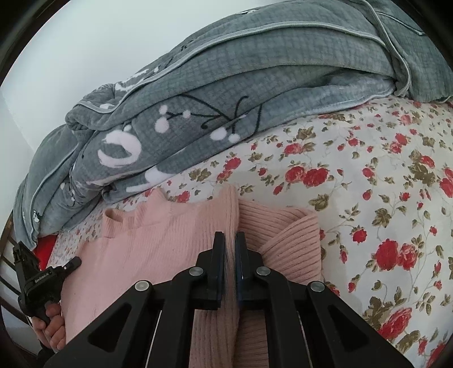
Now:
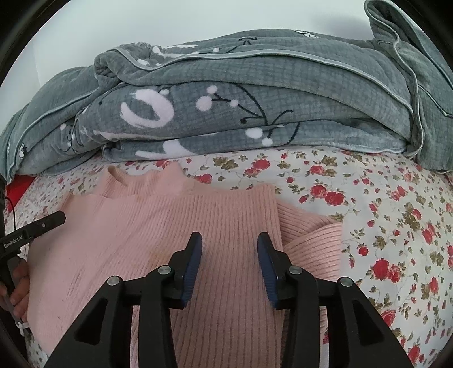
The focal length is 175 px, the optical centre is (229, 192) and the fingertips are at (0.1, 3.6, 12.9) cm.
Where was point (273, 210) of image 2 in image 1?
[235, 215]
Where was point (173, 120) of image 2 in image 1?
[143, 150]
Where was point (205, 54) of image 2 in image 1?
[149, 78]
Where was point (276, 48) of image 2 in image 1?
[206, 41]
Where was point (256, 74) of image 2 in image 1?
[194, 77]
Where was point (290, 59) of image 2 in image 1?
[221, 46]
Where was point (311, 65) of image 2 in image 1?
[243, 42]
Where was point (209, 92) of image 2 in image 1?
[162, 112]
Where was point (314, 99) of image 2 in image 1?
[265, 74]
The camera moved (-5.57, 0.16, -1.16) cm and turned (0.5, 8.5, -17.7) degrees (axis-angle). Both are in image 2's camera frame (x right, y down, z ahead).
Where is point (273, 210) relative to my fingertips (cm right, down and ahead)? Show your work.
In image 1: (235, 215)
Lens distortion: small
Without the rotation = (235, 215) rotated by (-0.5, -8.5, 17.7) degrees = (202, 213)
Parallax in x = 202 - 273 = -71 px
Pixels from centre = 202 - 229 = -27 px
Depth = (focal length * move right - pixels from centre * move ahead) / parallax = (175 * (-5.57) - (-27) * (-1.16)) / (-71) = (-974.75 - 31.32) / (-71) = -1006.07 / (-71) = 14.2 cm
Right of the camera = (x - centre x) * depth / focal length = (273 - 229) * 14.2 / 175 = 3.6 cm
Down from the camera = (y - centre y) * depth / focal length = (210 - 192) * 14.2 / 175 = 1.5 cm
From the fingertips = (right, down, depth) - fingertips = (3.6, 1.5, 14.2) - (0.1, 3.6, 12.9) = (3.5, -2.1, 1.3) cm
Between the fingers? no
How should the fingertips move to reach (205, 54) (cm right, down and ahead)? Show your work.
In image 1: (149, 78)
Lens distortion: too large to triangulate
Estimated depth: about 19.5 cm
Right of the camera: about -3.5 cm
Down from the camera: about -20.2 cm
From the fingertips = (right, down, depth) - fingertips = (-3.5, -20.2, 19.5) - (0.1, 3.6, 12.9) = (-3.6, -23.8, 6.6) cm
Between the fingers? no
